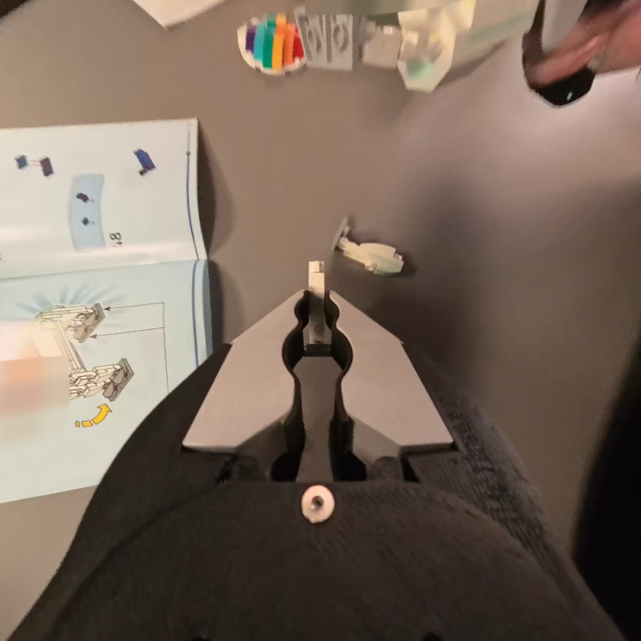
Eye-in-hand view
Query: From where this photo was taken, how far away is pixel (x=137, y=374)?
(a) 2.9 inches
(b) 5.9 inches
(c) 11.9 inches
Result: (b)
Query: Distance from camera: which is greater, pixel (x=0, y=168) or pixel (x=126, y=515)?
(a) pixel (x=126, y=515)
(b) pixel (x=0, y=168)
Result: (b)
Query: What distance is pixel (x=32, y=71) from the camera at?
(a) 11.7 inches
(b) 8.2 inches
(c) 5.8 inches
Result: (b)
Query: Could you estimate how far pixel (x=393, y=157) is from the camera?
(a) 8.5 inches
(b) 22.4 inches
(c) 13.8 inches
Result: (a)
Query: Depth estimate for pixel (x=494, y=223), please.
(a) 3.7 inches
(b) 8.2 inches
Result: (b)
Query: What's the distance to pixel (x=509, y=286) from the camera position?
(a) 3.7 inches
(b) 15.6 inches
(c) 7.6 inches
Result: (c)
